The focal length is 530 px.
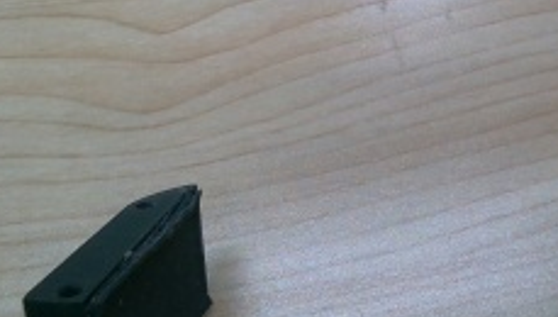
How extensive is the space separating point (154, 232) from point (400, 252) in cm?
4.9

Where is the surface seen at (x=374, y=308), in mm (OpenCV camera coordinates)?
(18, 29, 98)

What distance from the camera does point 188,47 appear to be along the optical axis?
0.139 meters

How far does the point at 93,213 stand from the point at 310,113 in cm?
5.1

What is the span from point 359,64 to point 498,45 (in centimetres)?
3.5

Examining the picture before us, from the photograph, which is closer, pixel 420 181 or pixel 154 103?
pixel 420 181

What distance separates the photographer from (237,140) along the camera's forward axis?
122mm

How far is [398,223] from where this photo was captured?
0.107 m

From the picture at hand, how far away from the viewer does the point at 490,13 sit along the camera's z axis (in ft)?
0.435

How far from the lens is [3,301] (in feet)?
0.361

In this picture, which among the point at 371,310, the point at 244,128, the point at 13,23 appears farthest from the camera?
the point at 13,23

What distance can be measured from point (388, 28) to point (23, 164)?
0.298 feet

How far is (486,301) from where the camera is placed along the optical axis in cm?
9.6

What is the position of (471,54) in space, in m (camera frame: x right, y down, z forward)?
(0.048, -0.026, 0.127)

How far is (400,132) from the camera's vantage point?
11.8cm

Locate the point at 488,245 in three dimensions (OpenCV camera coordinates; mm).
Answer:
(42, 17, 101)

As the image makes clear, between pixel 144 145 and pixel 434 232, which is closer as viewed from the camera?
pixel 434 232

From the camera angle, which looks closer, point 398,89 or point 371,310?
point 371,310

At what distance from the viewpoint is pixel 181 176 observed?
0.392ft

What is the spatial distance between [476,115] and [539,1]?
42 mm

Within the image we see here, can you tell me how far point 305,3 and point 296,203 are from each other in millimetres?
58

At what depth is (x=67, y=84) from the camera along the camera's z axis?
0.137m

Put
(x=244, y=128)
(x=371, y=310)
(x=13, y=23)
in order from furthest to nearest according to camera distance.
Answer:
1. (x=13, y=23)
2. (x=244, y=128)
3. (x=371, y=310)
